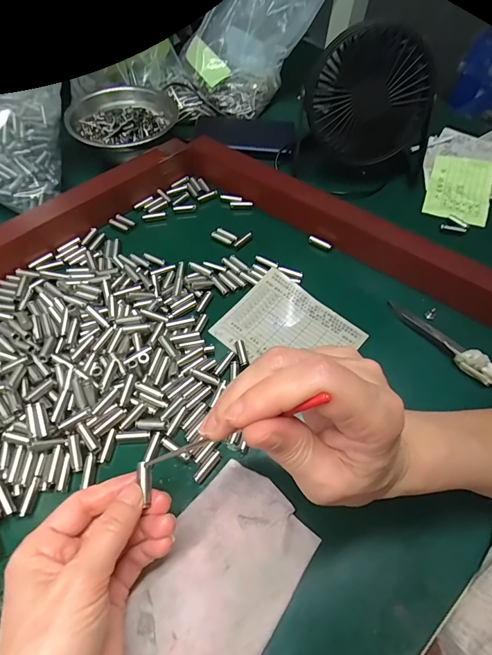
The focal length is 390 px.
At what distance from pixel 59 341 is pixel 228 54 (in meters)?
0.44

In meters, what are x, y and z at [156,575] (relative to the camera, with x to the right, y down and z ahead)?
(-0.055, 0.152, 0.237)

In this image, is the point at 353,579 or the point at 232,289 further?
the point at 232,289

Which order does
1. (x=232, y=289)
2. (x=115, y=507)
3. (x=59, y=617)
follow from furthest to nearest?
(x=232, y=289) → (x=115, y=507) → (x=59, y=617)

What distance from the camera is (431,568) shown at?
0.24 meters

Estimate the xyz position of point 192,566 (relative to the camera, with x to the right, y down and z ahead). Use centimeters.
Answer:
(-3.3, 14.9, 23.9)

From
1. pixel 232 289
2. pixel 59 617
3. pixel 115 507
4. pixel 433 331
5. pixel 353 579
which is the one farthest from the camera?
pixel 232 289

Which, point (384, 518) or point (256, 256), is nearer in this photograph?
point (384, 518)

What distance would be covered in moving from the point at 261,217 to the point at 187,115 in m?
0.20

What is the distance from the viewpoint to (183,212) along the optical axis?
16.81 inches

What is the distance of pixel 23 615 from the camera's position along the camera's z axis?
170 mm

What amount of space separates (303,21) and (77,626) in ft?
1.96

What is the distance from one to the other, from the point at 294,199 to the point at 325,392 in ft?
1.01

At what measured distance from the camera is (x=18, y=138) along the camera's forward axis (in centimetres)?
37.5

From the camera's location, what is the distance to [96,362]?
0.987 ft

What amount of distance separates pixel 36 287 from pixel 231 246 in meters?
0.19

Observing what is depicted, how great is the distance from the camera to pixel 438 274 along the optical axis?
34.1 centimetres

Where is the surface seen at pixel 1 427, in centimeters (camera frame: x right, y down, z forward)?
(-17.4, 7.1, 27.3)

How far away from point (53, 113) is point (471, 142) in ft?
1.61

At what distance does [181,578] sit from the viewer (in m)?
0.24

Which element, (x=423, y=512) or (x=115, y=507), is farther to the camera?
(x=423, y=512)

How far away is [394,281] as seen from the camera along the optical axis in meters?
0.36

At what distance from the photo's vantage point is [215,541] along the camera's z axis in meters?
0.25
